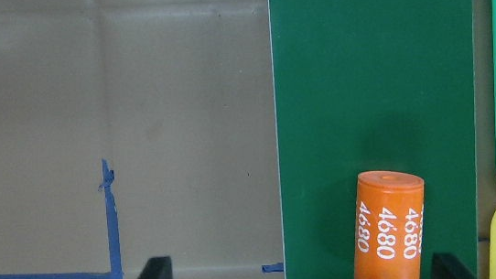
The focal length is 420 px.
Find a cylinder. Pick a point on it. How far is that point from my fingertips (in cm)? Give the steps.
Where the fingertips would meet: at (300, 267), depth ≈ 16.0 cm
Cylinder: at (389, 200), depth ≈ 27.3 cm
Ahead = object depth − fingertip depth = 27.3 − 16.0 = 11.3 cm
Right of the fingertips ≈ 6.5 cm
Down from the fingertips ≈ -0.1 cm
Total distance = √(ahead² + right² + down²) = √(11.3² + 6.5² + (-0.1)²) = 13.0 cm
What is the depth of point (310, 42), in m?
0.31
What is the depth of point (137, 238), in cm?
39.8
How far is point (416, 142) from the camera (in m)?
0.32
